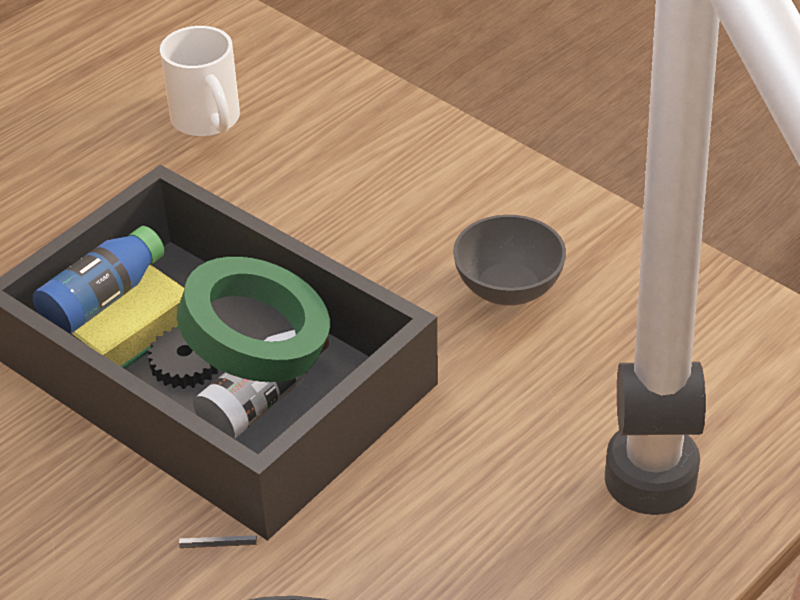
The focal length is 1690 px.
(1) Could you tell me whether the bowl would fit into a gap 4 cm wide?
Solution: No
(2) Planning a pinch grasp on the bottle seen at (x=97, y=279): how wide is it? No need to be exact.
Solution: About 4 cm
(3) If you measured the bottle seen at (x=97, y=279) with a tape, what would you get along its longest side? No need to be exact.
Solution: About 11 cm
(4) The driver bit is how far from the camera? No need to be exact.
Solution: About 123 cm
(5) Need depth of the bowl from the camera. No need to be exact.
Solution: About 144 cm
